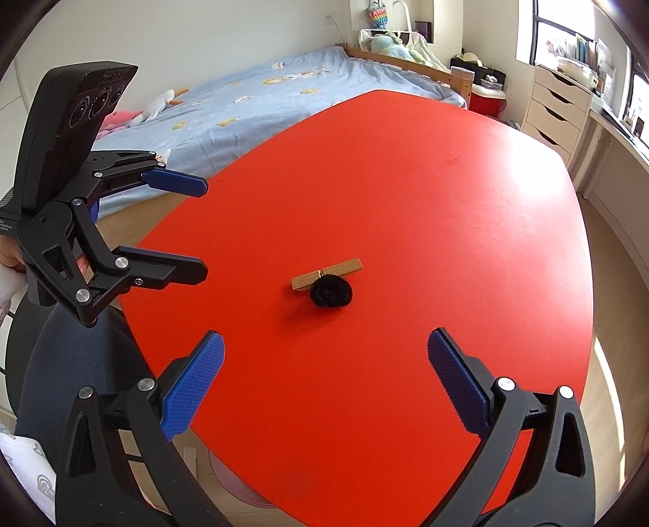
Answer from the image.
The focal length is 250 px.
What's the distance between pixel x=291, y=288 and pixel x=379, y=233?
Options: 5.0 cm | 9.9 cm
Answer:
9.9 cm
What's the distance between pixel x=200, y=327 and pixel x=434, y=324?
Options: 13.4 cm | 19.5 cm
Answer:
19.5 cm
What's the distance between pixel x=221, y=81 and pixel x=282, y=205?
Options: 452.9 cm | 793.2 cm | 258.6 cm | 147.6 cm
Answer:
147.6 cm
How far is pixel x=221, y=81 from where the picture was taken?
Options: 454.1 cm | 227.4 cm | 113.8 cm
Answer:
113.8 cm
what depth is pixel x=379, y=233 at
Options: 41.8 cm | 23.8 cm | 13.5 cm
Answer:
23.8 cm
